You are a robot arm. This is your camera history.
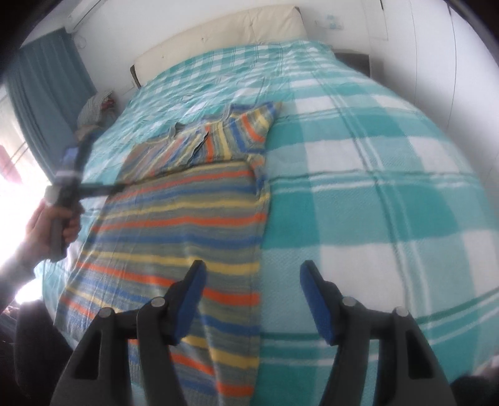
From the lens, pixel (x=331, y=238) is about 162 millimeters away.
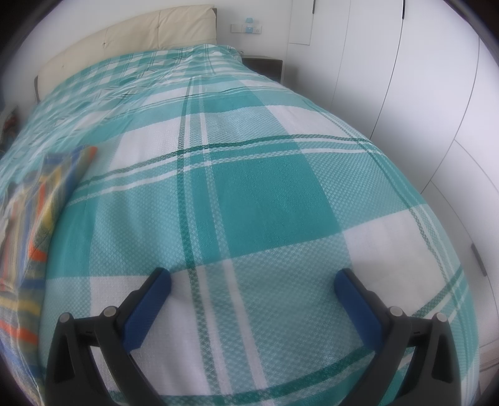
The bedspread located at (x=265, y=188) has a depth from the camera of 123 millimeters.
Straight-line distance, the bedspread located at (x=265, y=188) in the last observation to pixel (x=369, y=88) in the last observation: 993 millimeters.
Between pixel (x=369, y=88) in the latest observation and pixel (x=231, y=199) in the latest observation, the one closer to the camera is pixel (x=231, y=199) in the latest observation.
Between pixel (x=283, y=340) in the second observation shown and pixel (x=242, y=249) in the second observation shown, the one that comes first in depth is pixel (x=283, y=340) in the second observation shown.
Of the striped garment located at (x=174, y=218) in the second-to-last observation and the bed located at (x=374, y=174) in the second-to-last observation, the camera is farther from the striped garment.
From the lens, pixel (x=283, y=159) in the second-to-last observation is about 245 millimeters away.
